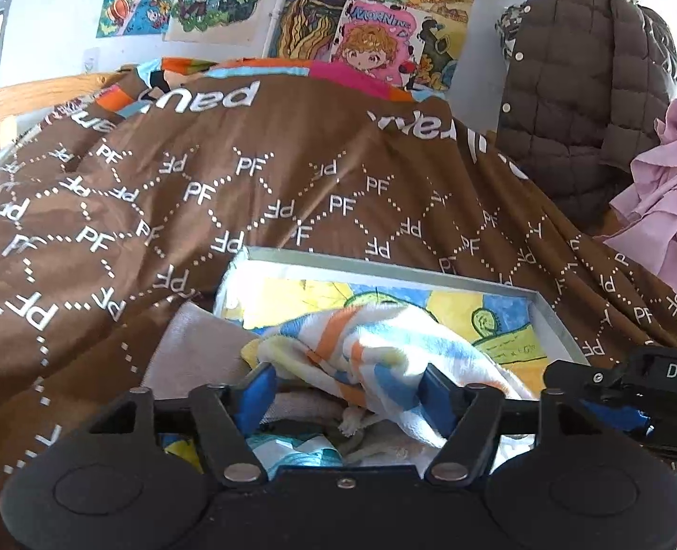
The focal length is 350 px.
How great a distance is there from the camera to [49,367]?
16.6cm

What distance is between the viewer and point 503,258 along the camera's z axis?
1.471 ft

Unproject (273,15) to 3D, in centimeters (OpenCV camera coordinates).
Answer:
(-18.5, -71.6, 77.0)

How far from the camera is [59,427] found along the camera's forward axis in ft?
0.465

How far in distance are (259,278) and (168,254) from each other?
0.098 meters

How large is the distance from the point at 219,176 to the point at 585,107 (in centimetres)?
72.0

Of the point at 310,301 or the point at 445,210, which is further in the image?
the point at 445,210

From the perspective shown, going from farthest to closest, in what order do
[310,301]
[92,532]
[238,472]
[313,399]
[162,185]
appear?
[162,185] → [310,301] → [313,399] → [238,472] → [92,532]

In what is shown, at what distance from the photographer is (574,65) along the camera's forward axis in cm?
53.7

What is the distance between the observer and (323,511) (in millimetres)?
49

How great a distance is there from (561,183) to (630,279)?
298 mm

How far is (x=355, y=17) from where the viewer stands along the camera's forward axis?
2.571 feet

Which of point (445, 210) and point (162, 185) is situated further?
point (445, 210)

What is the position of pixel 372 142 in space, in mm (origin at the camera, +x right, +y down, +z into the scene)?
(49, -194, 492)

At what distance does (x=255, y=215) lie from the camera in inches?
15.45

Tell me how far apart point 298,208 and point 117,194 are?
0.219m

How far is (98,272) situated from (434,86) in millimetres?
993

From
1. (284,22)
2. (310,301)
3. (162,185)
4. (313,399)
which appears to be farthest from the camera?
(284,22)

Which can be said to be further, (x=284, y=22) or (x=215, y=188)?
(x=284, y=22)

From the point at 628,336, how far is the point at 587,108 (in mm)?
515

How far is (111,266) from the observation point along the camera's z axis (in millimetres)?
269

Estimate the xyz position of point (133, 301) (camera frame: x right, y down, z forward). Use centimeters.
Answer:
(-18.3, 2.2, 27.8)

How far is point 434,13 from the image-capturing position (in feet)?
2.606
